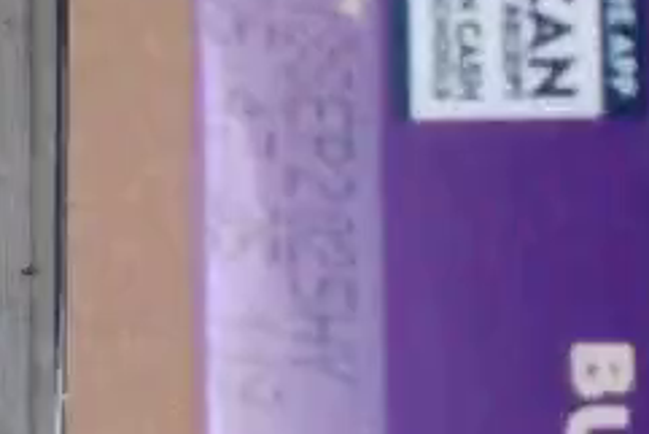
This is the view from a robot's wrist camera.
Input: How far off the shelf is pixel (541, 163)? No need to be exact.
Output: ~8 inches.
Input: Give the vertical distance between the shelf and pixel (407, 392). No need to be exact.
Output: ~8 inches.
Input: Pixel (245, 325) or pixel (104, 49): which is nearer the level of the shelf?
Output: Pixel (104, 49).
